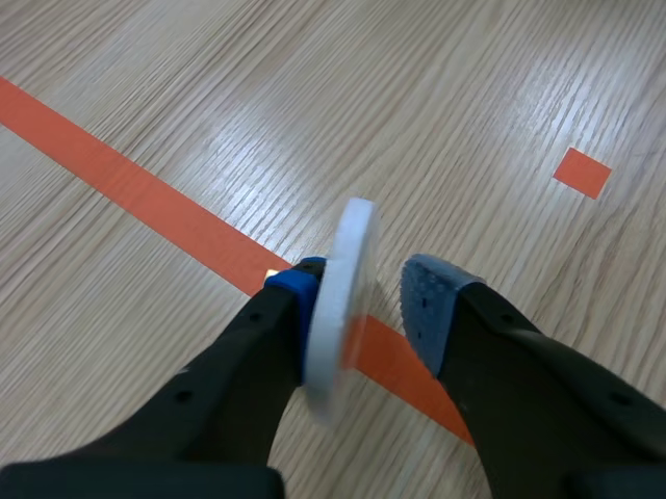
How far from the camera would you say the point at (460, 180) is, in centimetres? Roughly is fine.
18 centimetres.
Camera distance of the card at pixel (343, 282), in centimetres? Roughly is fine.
11 centimetres.
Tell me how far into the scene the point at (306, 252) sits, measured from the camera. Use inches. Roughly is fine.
7 inches.
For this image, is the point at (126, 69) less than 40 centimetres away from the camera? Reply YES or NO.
YES.
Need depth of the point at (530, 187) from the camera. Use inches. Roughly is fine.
7 inches.
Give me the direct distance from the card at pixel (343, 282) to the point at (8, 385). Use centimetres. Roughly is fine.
14 centimetres.
